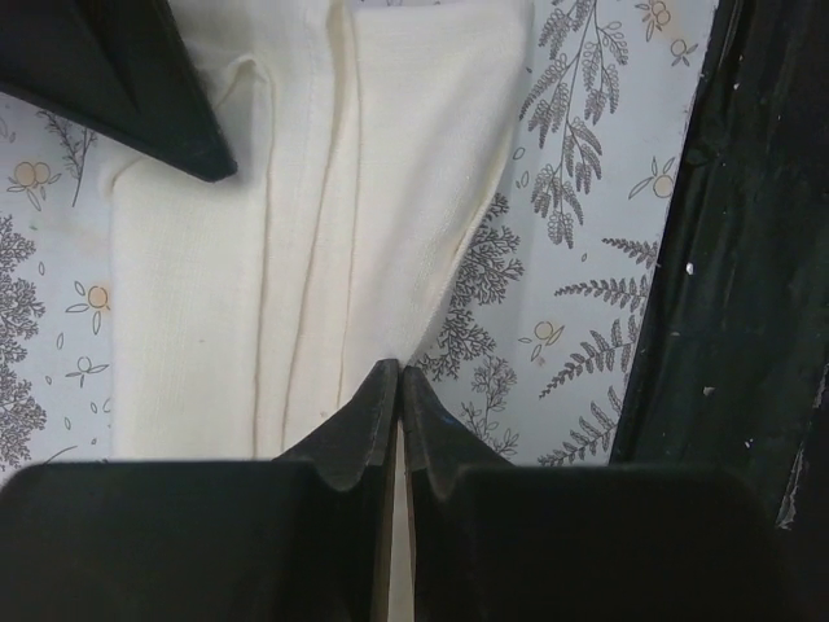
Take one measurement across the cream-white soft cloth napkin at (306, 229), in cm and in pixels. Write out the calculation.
Actual size ~ 14.4 cm
Edges: (113, 229), (474, 229)
Size in the image = 474 - 113 = 361 px
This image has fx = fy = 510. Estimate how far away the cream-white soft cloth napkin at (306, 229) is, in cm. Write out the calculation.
Distance = focal length * actual size / size in the image = 510 * 14.4 / 361 = 20.3 cm
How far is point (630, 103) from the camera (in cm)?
19.6
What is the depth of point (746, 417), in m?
0.206
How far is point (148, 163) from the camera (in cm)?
20.3
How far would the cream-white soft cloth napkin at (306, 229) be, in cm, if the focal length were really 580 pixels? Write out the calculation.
Distance = focal length * actual size / size in the image = 580 * 14.4 / 361 = 23.1 cm
